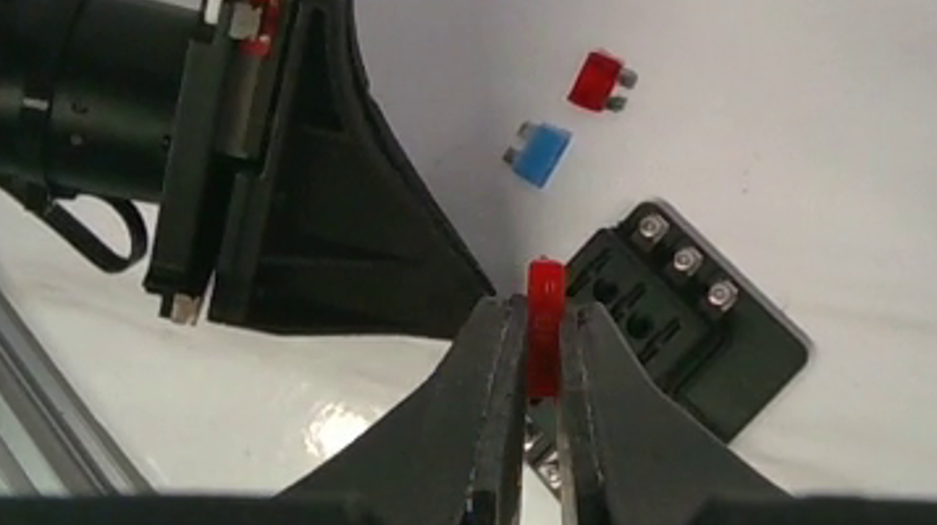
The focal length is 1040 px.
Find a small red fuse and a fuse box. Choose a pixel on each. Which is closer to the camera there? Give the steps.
Small red fuse: at (544, 305), depth ≈ 13.9 cm
Fuse box: at (707, 318), depth ≈ 29.7 cm
Comparison: 13.9 < 29.7
Closer: small red fuse
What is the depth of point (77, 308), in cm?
42.2
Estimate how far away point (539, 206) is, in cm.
34.4
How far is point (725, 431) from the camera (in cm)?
29.6
